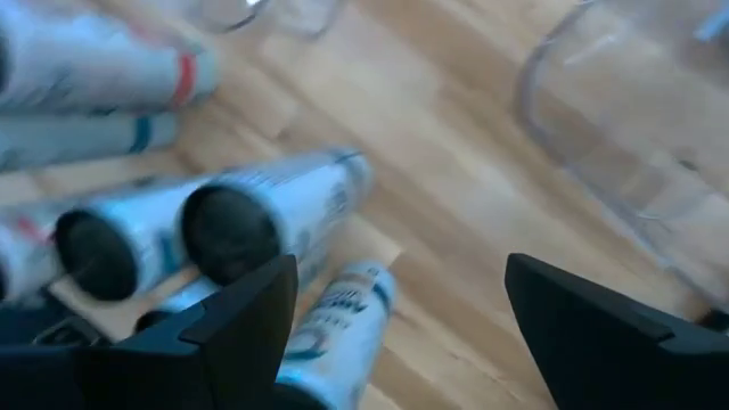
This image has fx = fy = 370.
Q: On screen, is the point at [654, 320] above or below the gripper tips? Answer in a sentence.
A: The point at [654, 320] appears below the gripper tips in the image.
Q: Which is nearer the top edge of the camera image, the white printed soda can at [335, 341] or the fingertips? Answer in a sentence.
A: The fingertips are nearer the top of the camera image than the white printed soda can at [335, 341].
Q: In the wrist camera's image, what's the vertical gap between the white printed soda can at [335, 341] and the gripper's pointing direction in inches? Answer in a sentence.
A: Go 3.7 in down.
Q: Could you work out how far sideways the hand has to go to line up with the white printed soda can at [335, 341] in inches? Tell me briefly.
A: Something like 1.2 in to the left.
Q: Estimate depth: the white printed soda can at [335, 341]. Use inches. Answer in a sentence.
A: I'd say 8.4 in.
